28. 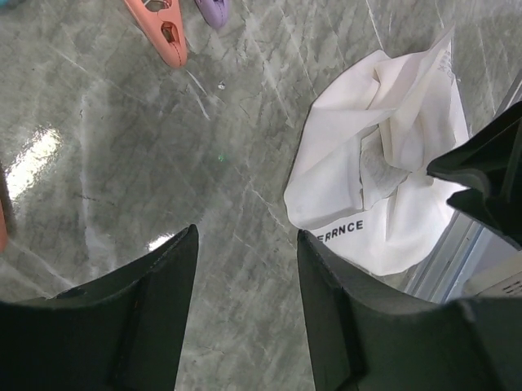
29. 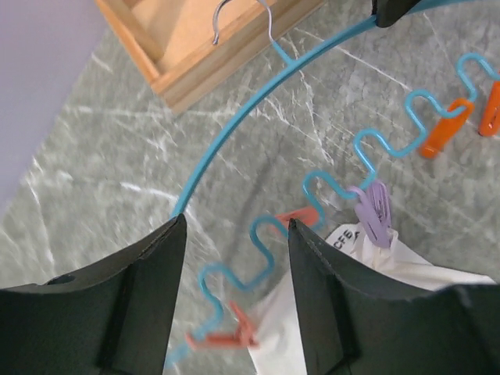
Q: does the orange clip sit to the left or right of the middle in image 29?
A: Right
